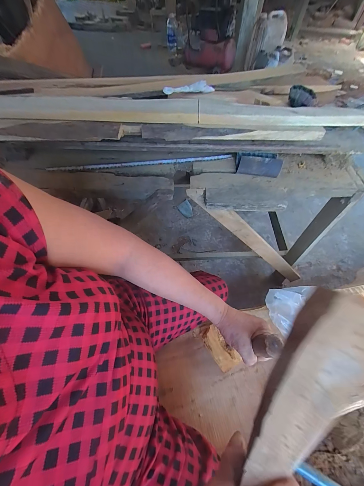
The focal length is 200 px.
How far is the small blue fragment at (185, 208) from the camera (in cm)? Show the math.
Edges: (181, 202), (192, 217)
Actual size ≈ 11.4 cm
Size in the image = √((192 - 181)² + (217 - 202)²) = 19 px
Depth = focal length × actual size / size in the image = 200 × 11.4 / 19 = 120.0 cm
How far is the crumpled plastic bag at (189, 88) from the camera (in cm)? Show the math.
Edges: (162, 90), (214, 88)
Actual size ≈ 11.4 cm
Size in the image = √((214 - 162)² + (90 - 88)²) = 52 px
Depth = focal length × actual size / size in the image = 200 × 11.4 / 52 = 43.8 cm
